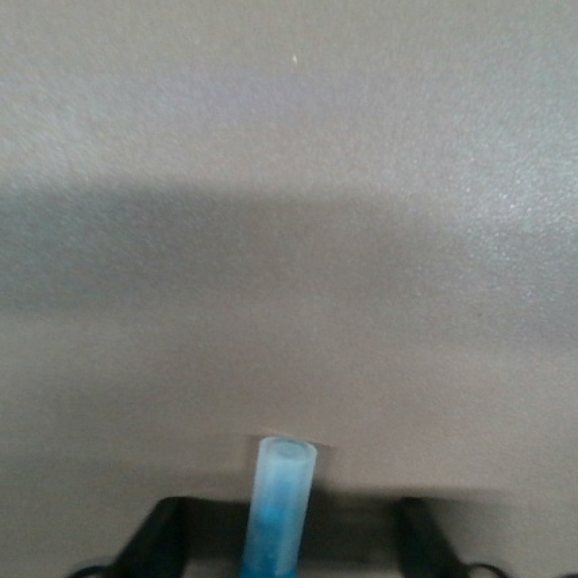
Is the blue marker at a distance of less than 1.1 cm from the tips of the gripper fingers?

No

